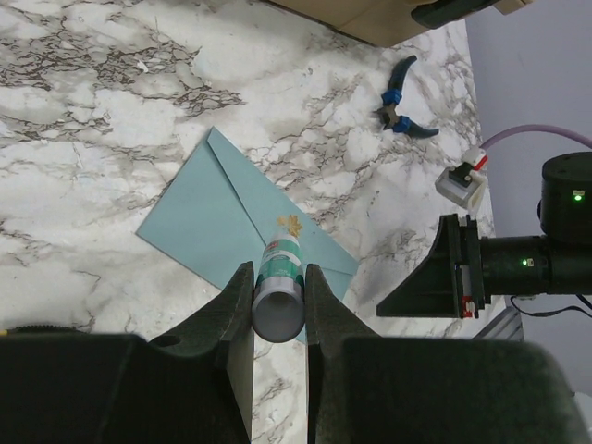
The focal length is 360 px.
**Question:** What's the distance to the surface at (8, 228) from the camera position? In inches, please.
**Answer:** 8.4 inches.

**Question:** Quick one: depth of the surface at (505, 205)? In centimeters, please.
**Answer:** 72.0 centimeters.

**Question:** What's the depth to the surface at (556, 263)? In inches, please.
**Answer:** 12.5 inches.

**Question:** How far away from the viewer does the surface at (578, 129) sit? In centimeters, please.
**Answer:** 62.4 centimeters.

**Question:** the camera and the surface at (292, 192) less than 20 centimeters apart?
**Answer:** No.

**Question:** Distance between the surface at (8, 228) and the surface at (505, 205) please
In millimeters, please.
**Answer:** 776 millimeters.

